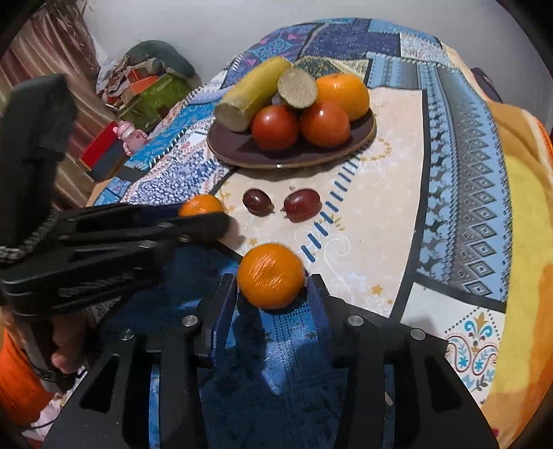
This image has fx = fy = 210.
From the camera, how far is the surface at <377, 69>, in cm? 25.0
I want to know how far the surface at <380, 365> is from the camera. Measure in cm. 5.1
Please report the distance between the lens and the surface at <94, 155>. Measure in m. 0.727
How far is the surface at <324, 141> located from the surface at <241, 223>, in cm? 10.1
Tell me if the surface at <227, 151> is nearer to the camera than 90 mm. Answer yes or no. no
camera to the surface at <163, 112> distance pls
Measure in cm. 98.4
